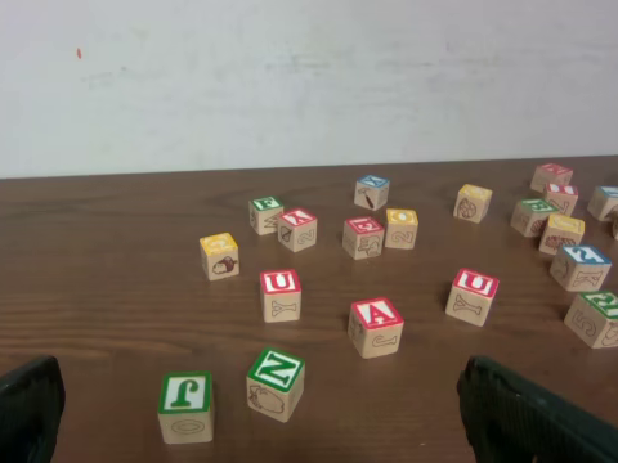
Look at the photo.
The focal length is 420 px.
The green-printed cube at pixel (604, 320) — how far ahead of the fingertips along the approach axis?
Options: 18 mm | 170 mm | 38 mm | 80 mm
170 mm

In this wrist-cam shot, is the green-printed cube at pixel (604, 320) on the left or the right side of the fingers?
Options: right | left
right

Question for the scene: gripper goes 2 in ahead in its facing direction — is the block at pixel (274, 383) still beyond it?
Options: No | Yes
Yes

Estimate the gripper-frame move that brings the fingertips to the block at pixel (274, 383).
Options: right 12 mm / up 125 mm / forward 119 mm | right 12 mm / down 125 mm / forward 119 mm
right 12 mm / down 125 mm / forward 119 mm

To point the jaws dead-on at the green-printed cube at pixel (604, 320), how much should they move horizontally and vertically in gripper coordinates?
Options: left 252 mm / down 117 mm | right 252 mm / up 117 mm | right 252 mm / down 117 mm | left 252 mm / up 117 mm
right 252 mm / down 117 mm

